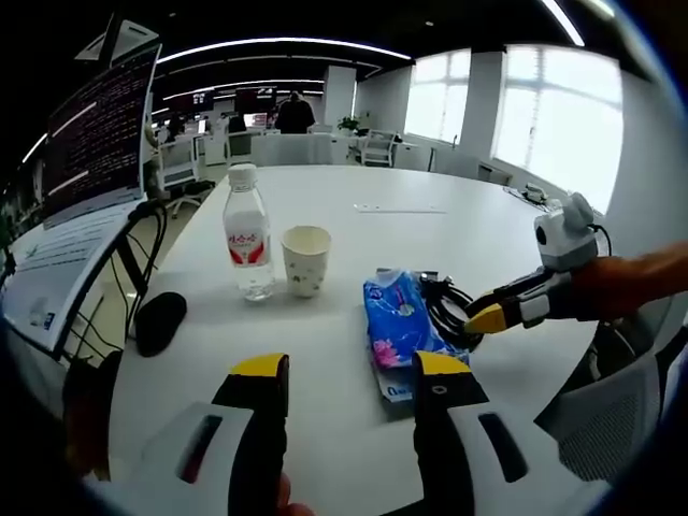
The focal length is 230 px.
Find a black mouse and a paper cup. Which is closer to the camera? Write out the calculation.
Black mouse: at (168, 319), depth ≈ 21.3 cm
Paper cup: at (304, 242), depth ≈ 31.1 cm
Compare the depths: 21.3 < 31.1
Answer: black mouse
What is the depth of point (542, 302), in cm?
16.1
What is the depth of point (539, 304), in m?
0.163
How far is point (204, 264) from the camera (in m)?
0.334
